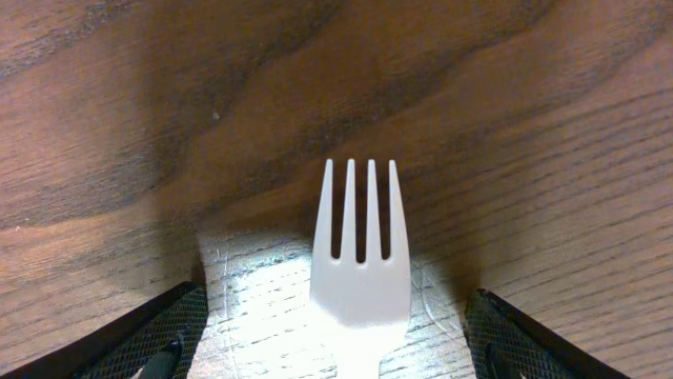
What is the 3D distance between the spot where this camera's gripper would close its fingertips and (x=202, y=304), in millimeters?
37

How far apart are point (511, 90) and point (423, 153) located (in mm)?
25

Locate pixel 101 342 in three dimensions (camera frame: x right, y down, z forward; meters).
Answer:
(-0.044, 0.029, 0.063)

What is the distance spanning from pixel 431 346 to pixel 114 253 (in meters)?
0.095

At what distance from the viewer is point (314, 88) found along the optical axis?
0.266 feet

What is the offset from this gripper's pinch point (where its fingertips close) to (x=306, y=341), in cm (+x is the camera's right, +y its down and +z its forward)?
(-0.8, 1.1, 0.7)

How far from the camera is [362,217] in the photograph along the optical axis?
8.9cm

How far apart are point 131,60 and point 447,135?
0.077 meters

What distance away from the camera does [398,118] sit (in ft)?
0.271

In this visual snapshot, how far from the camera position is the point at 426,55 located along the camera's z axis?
0.079 meters

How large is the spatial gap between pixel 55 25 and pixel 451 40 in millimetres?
91

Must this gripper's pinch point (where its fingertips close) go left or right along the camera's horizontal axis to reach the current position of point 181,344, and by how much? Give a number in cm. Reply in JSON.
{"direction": "left", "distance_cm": 3.7}

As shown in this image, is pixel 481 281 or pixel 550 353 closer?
pixel 550 353

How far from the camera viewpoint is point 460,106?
8.2 centimetres

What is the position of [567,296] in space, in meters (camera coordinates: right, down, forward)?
(0.067, 0.031, 0.096)

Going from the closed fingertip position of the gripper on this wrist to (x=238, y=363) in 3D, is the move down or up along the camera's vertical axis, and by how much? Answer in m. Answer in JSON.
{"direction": "down", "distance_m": 0.019}

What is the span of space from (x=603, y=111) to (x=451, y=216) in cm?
4.4

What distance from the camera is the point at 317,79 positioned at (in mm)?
80

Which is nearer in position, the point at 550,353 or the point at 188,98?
the point at 550,353

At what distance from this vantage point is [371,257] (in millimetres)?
84

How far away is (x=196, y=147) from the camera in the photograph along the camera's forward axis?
0.086 meters

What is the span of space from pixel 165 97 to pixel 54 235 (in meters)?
0.052

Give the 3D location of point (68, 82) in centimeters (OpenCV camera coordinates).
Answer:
(-6.4, -2.5, 8.1)

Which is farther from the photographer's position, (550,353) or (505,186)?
(505,186)

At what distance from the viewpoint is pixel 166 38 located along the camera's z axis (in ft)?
0.257
